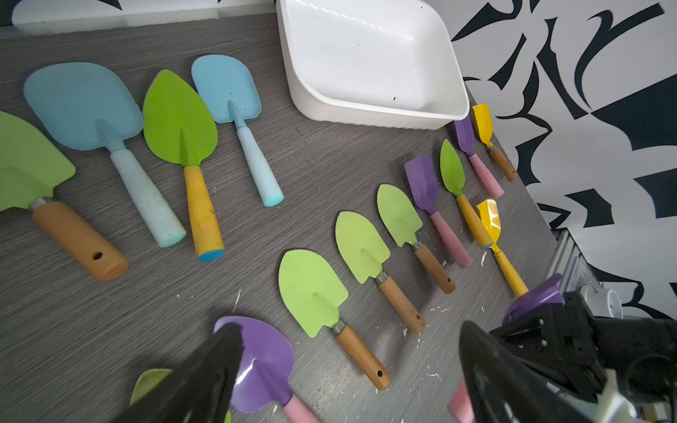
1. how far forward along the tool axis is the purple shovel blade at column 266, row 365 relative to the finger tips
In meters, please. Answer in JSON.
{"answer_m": 0.092}
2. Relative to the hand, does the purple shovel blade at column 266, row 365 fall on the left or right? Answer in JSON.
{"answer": "left"}
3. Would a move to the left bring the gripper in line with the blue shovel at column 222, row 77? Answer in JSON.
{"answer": true}
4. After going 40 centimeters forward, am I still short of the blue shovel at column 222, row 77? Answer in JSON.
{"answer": false}
